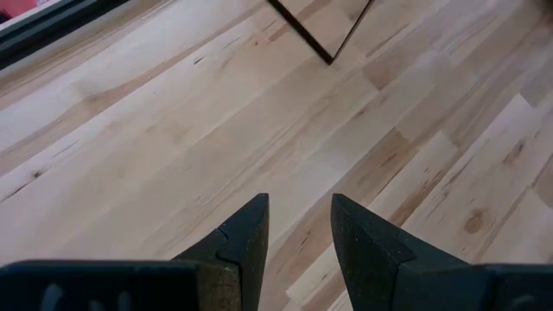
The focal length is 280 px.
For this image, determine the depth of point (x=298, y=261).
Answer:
Approx. 29.5 cm.
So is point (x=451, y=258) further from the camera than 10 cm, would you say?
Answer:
Nope.
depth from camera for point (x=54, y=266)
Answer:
Approx. 3.4 cm.
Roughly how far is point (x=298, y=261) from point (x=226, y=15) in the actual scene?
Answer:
Approx. 30.0 cm.
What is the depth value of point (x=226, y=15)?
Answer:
Approx. 34.3 cm.
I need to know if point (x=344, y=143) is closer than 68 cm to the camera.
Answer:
Yep.
